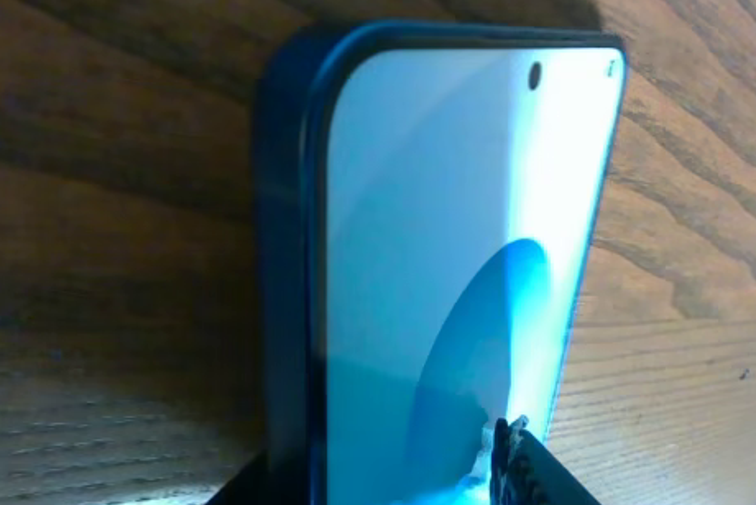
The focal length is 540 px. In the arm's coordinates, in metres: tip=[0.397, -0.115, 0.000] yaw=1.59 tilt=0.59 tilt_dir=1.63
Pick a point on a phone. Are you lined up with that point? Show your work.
Phone: pixel (433, 124)
Spot straight below the gripper: (402, 459)
Error right in the image ≈ 0.004 m
Error up in the image ≈ 0.058 m
Image right, in the arm's axes = (cos(yaw), sin(yaw)) = (cos(1.59), sin(1.59)) = (-0.019, 1.000)
Image up, in the arm's axes = (-sin(yaw), cos(yaw)) = (-1.000, -0.019)
Move = error right · image right + error up · image up = 0.004 · (-0.019, 1.000) + 0.058 · (-1.000, -0.019) = (-0.058, 0.003) m
Goal = tip + move = (0.397, -0.115) + (-0.058, 0.003) = (0.339, -0.112) m
Length of the move = √((-0.058)² + 0.003²) = 0.058 m
Lined up (within 0.02 m)? 0.058 ≥ 0.02, so no
